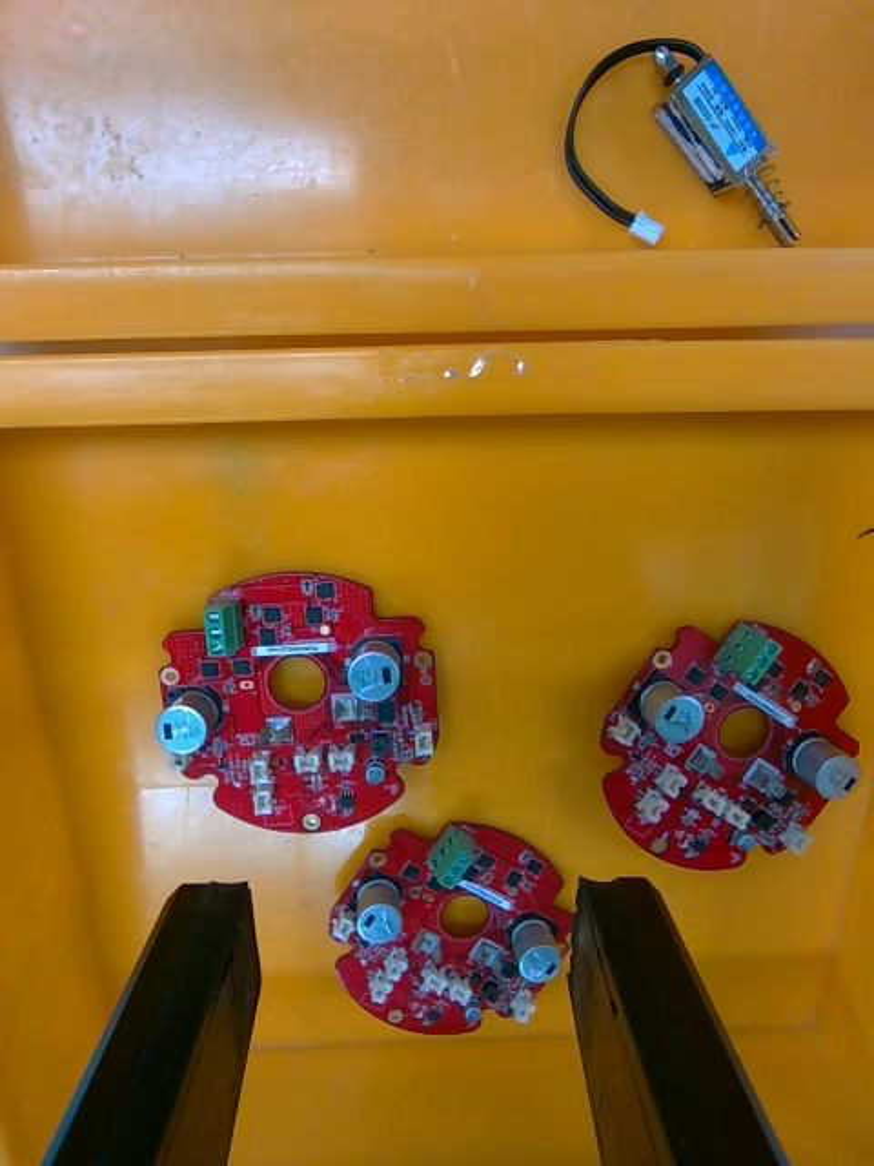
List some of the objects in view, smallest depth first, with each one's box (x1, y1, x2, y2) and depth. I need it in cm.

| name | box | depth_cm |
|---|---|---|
| small metal solenoid | [652, 46, 799, 246] | 18.0 |
| red circuit board | [160, 572, 439, 833] | 24.2 |
| red circuit board | [601, 623, 859, 871] | 25.0 |
| red circuit board | [331, 822, 572, 1035] | 27.0 |

